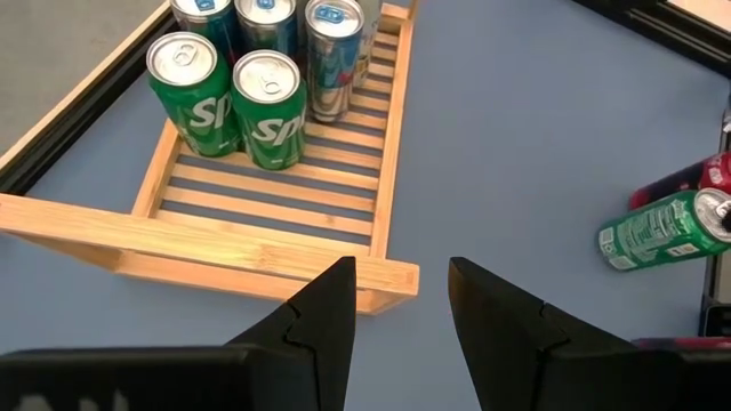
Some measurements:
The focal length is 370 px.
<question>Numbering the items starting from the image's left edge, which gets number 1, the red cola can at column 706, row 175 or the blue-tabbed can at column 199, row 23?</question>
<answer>the blue-tabbed can</answer>
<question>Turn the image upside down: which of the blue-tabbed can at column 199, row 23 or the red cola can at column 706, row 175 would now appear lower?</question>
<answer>the blue-tabbed can</answer>
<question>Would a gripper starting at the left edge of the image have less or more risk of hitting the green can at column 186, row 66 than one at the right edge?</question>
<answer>more</answer>
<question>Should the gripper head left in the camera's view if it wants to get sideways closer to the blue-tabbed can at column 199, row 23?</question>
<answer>yes</answer>
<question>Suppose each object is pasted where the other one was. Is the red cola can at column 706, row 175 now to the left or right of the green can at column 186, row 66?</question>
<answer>left</answer>
